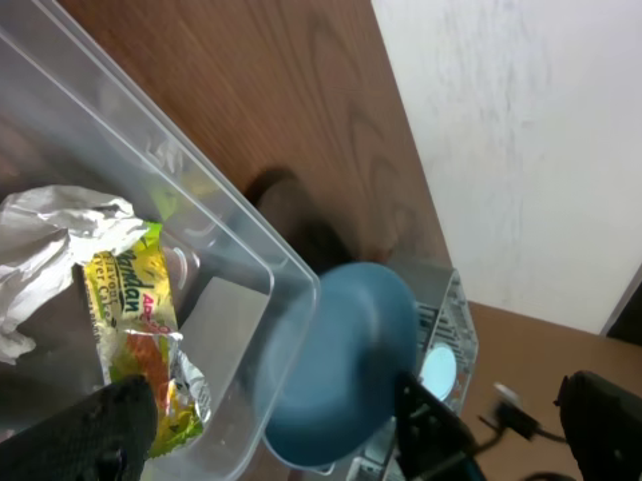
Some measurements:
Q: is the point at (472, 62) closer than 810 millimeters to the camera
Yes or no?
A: Yes
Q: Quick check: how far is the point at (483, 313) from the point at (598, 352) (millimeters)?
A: 295 millimeters
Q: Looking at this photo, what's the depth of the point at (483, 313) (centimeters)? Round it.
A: 118 centimeters
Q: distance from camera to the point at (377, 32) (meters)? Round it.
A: 0.48 meters
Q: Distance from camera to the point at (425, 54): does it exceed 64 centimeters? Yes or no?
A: No
